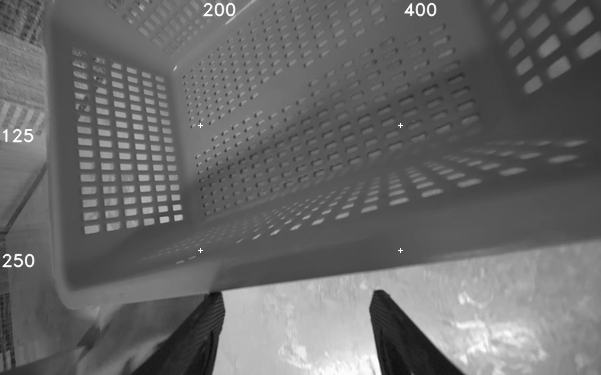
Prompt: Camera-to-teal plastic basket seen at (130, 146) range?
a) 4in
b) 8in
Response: b

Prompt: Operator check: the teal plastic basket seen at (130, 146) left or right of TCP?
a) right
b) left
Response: b

